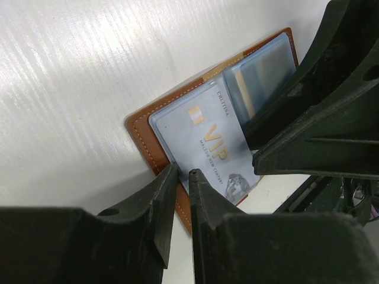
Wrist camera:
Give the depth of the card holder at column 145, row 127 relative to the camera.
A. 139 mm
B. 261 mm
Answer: A
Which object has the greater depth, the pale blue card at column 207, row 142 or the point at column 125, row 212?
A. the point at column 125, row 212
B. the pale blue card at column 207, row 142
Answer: B
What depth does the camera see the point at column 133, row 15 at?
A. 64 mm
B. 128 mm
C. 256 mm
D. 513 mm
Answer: B
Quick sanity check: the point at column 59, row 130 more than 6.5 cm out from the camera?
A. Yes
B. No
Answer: A
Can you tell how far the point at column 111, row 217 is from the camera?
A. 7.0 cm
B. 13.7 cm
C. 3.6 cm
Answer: A
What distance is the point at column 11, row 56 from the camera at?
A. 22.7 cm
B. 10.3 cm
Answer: B
